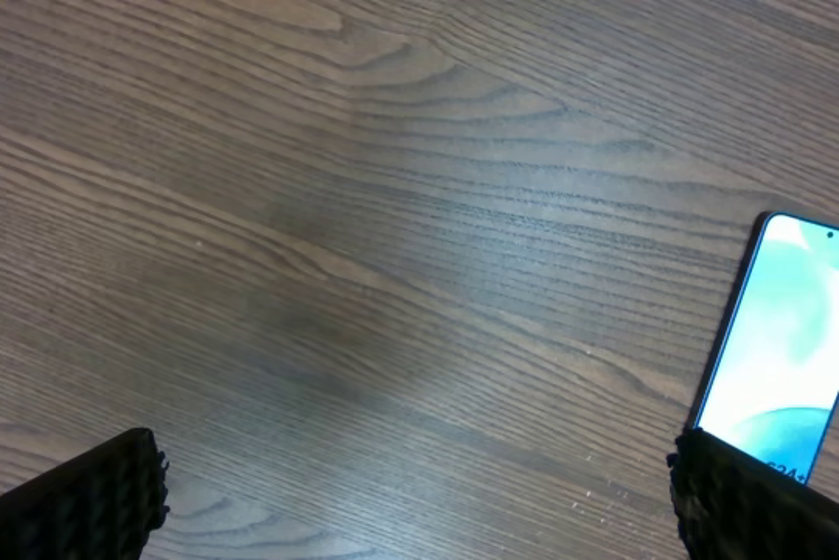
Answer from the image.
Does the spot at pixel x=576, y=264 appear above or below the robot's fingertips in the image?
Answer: The spot at pixel x=576, y=264 appears above the robot's fingertips in the image.
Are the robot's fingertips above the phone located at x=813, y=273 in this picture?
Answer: No.
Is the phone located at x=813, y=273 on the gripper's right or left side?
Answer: Aligning the TCP with the phone located at x=813, y=273 requires a shift to the right.
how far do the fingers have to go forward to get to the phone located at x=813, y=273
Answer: Moving straight along its axis, the tool tip reaches the level of the phone located at x=813, y=273 after 185 millimeters.
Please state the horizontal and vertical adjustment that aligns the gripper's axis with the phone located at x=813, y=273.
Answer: The alignment correction needed for the phone located at x=813, y=273 in the end effector's frame is 231 millimeters right and 48 millimeters down.
